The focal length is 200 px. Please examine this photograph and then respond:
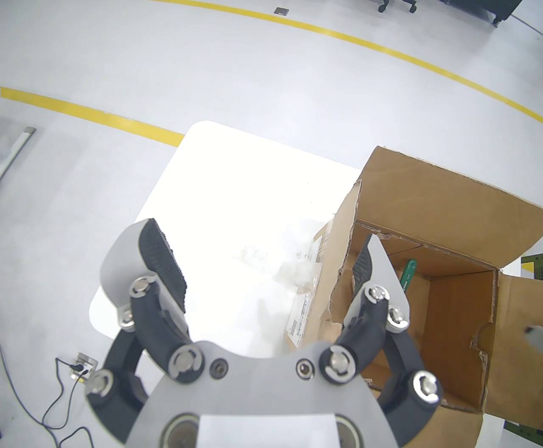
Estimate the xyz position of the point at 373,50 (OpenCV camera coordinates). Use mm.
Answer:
(891, -1453, 1575)

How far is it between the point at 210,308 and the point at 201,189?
29.1cm

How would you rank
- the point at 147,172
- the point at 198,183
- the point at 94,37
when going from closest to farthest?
1. the point at 198,183
2. the point at 147,172
3. the point at 94,37

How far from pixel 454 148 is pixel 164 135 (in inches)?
77.68

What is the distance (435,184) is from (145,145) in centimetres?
146.6

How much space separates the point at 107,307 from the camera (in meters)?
0.434

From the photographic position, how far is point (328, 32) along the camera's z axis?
5.296ft

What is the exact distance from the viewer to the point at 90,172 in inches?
46.58

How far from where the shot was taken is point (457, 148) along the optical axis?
1336 mm

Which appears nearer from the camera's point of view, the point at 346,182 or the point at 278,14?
the point at 346,182

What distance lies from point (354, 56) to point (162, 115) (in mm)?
1543

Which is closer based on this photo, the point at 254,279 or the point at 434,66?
the point at 254,279

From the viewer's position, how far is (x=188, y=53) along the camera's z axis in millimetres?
1491

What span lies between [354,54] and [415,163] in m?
1.902

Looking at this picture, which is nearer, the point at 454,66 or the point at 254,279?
the point at 254,279

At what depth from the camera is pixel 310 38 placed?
1583mm

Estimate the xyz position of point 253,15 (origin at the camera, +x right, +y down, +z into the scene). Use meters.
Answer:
(-0.104, -1.824, 1.644)

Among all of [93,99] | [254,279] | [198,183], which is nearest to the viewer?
[254,279]

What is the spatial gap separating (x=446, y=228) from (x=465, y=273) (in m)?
0.164

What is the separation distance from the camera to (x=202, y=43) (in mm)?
1529

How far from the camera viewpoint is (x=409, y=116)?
4.573 ft

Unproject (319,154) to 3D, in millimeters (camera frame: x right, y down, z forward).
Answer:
(340, -451, 1271)

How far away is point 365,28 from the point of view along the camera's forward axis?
1.657m
